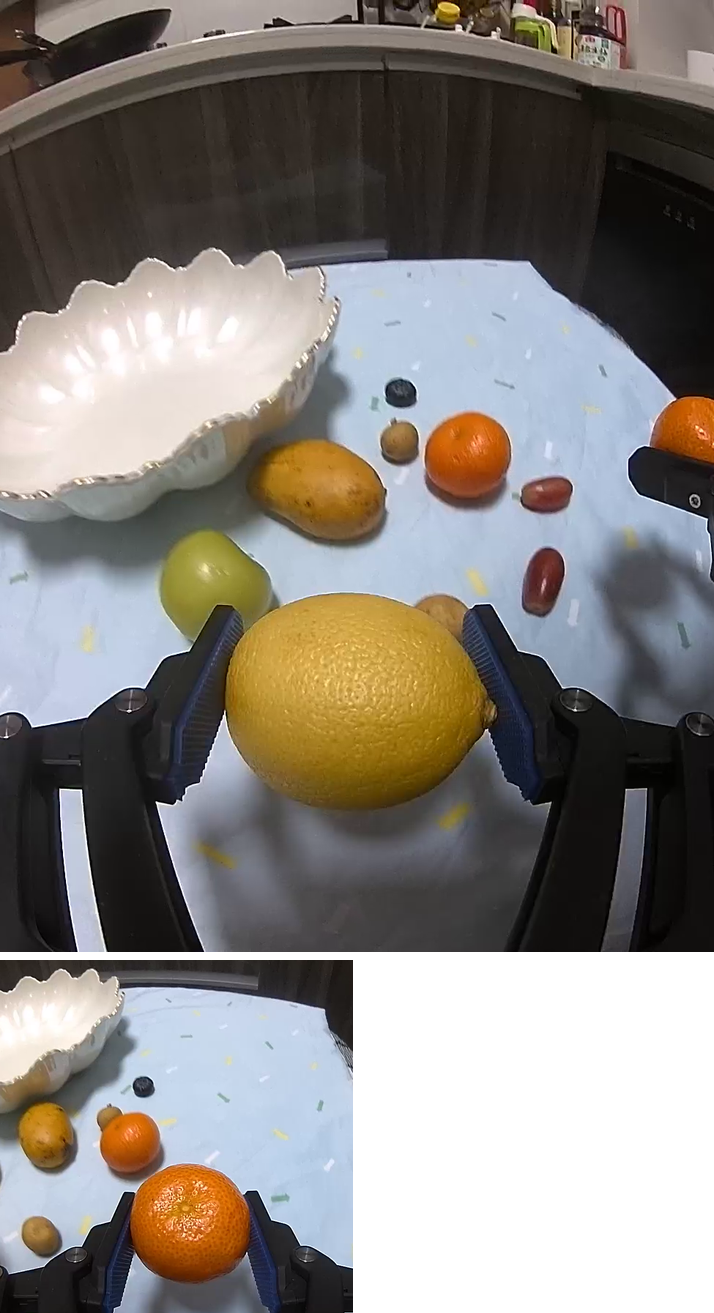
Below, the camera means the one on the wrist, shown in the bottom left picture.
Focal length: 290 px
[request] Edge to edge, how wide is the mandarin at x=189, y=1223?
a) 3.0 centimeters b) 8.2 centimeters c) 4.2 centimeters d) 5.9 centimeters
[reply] c) 4.2 centimeters
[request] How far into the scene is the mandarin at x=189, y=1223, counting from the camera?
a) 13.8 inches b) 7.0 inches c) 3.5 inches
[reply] c) 3.5 inches
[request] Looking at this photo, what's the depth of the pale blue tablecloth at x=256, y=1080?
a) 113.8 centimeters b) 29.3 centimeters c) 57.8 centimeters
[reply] b) 29.3 centimeters
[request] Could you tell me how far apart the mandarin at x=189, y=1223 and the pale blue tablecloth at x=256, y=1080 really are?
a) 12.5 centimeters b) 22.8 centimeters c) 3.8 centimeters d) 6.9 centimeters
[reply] b) 22.8 centimeters
